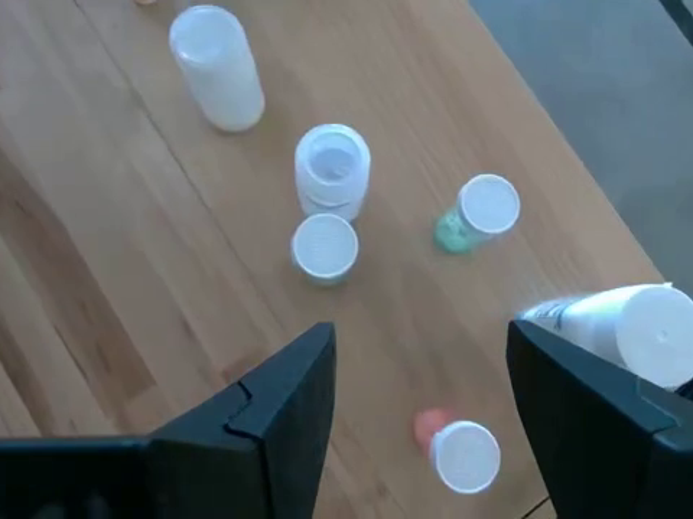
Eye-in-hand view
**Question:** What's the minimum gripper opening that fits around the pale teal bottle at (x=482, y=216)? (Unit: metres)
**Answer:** To grasp the pale teal bottle at (x=482, y=216), the gripper must open about 0.022m.

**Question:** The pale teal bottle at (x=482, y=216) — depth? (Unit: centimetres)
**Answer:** Along the camera's viewing axis, the pale teal bottle at (x=482, y=216) is 19.8cm out.

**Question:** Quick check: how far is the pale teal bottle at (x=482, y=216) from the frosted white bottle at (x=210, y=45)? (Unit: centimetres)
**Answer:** Taking depth into account, the pale teal bottle at (x=482, y=216) and the frosted white bottle at (x=210, y=45) are 13.6cm apart.

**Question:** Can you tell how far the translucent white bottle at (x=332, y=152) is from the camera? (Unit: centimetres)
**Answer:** From the lens, the translucent white bottle at (x=332, y=152) is about 19.8cm away.

